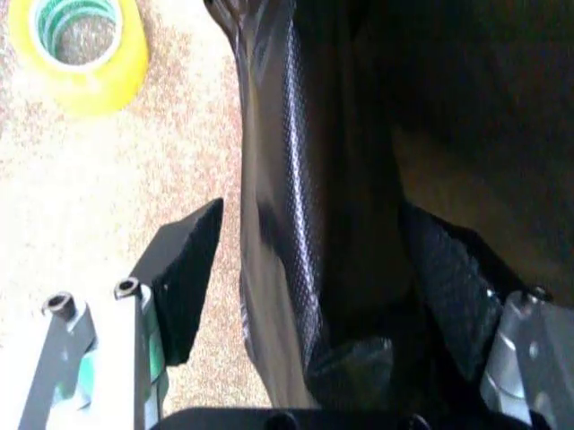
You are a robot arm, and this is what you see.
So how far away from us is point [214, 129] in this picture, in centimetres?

~35.6 cm

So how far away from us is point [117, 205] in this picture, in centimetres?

~32.2 cm

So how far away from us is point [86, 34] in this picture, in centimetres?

~33.9 cm

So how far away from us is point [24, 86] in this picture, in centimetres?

~32.4 cm

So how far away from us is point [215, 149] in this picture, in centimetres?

~35.2 cm

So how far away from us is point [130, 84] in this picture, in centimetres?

~33.1 cm

